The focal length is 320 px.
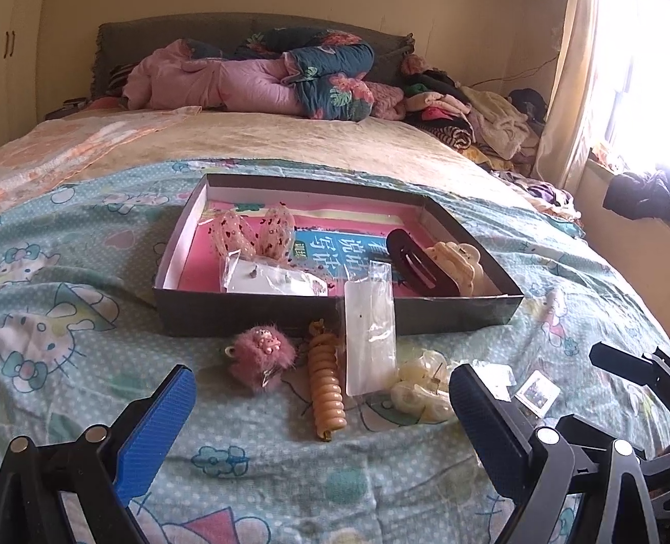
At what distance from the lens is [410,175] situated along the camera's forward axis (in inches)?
26.35

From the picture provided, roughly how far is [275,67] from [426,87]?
972 mm

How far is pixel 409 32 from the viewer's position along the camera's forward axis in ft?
5.888

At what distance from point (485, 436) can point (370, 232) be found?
306 millimetres

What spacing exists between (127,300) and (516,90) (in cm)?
253.8

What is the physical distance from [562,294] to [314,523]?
0.378m

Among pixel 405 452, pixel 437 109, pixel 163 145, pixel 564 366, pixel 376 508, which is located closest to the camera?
pixel 376 508

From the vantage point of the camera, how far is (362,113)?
1222 mm

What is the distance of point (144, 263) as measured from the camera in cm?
24.9

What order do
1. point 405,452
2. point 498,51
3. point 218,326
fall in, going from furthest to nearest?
point 498,51 → point 218,326 → point 405,452

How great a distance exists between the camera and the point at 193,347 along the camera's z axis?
0.188m

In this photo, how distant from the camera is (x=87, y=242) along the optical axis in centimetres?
25.5

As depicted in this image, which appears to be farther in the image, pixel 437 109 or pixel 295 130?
pixel 437 109

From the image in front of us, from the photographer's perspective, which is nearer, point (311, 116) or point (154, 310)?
point (154, 310)

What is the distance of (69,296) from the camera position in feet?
0.598

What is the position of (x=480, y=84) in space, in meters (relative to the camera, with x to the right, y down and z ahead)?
(1.179, -1.503, 2.002)

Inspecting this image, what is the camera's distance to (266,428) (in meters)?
0.155

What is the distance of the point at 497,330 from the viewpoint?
25.2 centimetres

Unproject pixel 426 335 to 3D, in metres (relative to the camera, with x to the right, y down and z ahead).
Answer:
(0.073, 0.050, 0.240)

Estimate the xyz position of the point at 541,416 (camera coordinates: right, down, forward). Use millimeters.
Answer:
(148, 100, 170)

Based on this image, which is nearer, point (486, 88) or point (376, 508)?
point (376, 508)

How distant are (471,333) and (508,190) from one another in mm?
741

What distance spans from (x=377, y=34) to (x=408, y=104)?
0.676m
